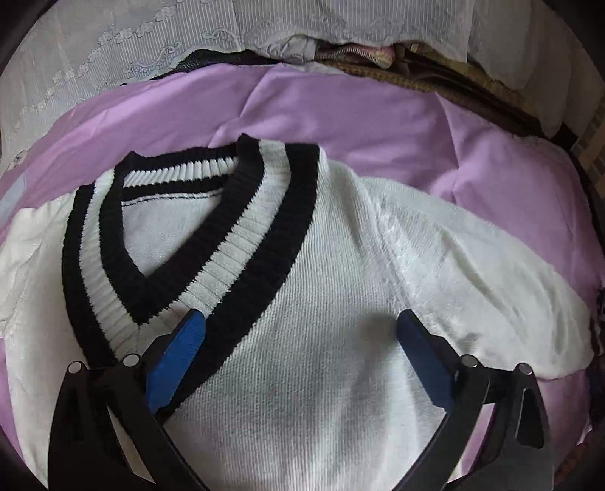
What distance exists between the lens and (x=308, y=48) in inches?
13.03

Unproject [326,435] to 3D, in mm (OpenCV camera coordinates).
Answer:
(11, 81, 76)

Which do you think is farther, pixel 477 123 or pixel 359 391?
pixel 477 123

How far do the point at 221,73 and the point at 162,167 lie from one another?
0.734 feet

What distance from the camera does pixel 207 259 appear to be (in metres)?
0.124

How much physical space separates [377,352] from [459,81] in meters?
0.544

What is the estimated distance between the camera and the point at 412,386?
8.7 centimetres

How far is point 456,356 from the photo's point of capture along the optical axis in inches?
2.54

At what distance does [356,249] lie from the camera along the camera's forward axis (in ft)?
0.413

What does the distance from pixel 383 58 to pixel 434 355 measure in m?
0.510

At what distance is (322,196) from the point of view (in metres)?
0.143

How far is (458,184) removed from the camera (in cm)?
17.8

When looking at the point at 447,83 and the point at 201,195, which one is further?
the point at 447,83

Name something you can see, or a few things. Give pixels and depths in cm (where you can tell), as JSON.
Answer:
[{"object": "black-and-white striped V-neck collar", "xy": [212, 241], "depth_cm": 13.1}, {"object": "white lace cover", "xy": [113, 49]}, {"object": "white knit sweater", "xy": [333, 287], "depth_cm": 11.7}, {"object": "purple sheet", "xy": [340, 110], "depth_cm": 22.2}]

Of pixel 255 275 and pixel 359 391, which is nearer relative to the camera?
pixel 359 391

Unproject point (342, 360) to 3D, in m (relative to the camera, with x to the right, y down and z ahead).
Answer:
(0.019, 0.051, 0.096)

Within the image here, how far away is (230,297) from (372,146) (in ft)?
0.597

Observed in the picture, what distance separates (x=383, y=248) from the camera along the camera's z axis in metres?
0.124
